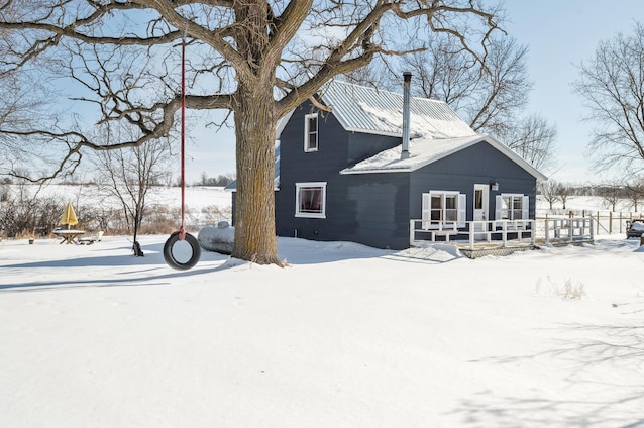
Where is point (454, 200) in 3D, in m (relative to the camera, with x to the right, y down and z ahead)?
(5.04, -0.52, 18.48)

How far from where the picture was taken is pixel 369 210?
17859 mm

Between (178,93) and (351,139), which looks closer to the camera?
(178,93)

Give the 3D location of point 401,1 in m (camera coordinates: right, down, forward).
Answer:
(1.87, -5.01, 11.48)

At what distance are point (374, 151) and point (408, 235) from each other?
13.8ft

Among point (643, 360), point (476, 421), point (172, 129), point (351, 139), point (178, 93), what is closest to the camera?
point (476, 421)

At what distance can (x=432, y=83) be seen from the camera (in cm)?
3584

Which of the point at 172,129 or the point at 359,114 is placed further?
the point at 359,114

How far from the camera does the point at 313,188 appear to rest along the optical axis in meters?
20.3

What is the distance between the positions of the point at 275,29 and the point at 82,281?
6213 millimetres

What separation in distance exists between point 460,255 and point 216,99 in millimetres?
8803

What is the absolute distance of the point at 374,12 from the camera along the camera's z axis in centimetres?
1116

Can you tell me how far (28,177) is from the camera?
14.8 meters

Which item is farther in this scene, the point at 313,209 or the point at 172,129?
the point at 313,209

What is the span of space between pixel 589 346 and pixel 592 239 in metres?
18.5

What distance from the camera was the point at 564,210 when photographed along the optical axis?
171 ft

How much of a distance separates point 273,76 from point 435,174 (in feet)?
27.9

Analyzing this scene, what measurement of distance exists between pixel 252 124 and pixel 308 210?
10.1 metres

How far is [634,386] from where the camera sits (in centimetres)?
403

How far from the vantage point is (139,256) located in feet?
43.7

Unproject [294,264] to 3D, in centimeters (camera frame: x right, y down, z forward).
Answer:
(-69, 128, 1219)

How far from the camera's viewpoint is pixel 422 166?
53.6 feet

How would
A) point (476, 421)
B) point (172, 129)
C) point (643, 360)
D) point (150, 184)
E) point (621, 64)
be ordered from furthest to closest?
point (621, 64) → point (150, 184) → point (172, 129) → point (643, 360) → point (476, 421)
